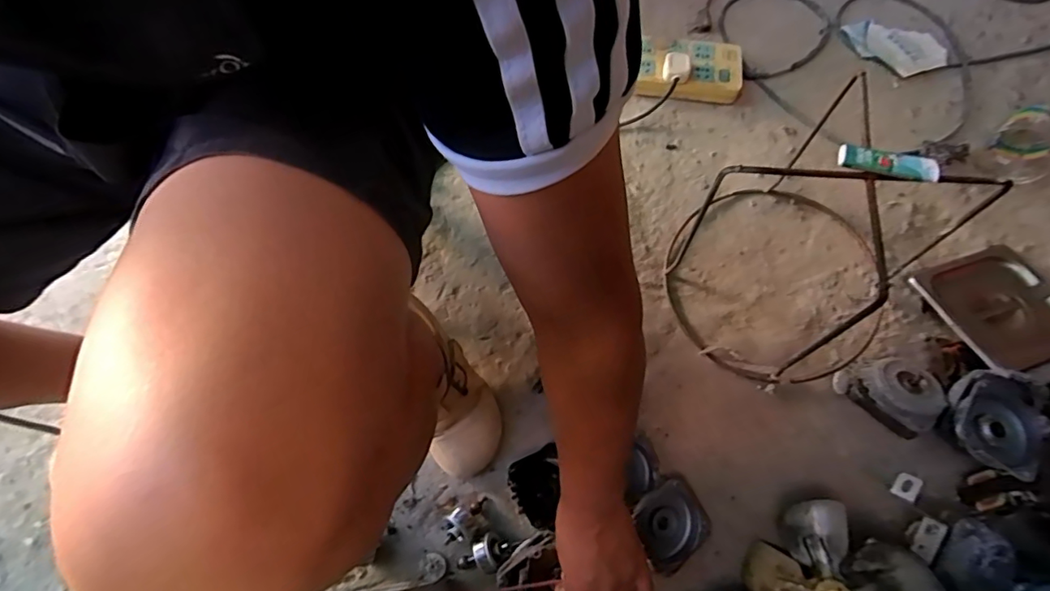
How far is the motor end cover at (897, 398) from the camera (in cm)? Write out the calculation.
Edges: (842, 369), (930, 430)
Actual size ~ 13.0 cm
Size in the image = sqrt((930 - 842)**2 + (430 - 369)**2) = 107 px
Focal length ~ 520 px
Distance = focal length * actual size / size in the image = 520 * 13.0 / 107 = 63.2 cm
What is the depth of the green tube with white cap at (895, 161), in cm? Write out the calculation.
Edges: (838, 154), (940, 172)
Actual size ~ 9.3 cm
Size in the image = sqrt((940 - 838)**2 + (172 - 154)**2) = 104 px
Distance = focal length * actual size / size in the image = 520 * 9.3 / 104 = 46.5 cm
